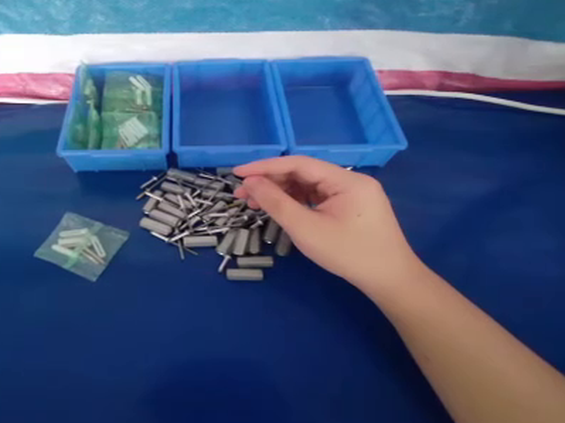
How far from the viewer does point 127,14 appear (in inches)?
13.76

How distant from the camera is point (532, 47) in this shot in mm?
460

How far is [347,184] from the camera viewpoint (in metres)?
0.303

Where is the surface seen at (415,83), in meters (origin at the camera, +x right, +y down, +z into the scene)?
(0.139, -0.184, 0.510)

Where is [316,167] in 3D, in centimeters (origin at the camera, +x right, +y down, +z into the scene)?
(2.0, -3.9, 30.8)

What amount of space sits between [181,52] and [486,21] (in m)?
0.274

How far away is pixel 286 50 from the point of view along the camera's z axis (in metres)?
0.431

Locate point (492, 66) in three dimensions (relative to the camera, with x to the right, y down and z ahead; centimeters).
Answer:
(20.1, -19.3, 48.6)

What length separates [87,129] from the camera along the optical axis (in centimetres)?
37.7

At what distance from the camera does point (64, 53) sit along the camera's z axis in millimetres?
382

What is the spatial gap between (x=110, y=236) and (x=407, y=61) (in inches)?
14.71

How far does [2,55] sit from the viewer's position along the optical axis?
0.363 m

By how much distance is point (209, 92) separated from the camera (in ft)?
1.495

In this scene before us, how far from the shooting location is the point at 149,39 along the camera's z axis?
1.267 feet

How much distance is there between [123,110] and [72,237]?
6.50 inches
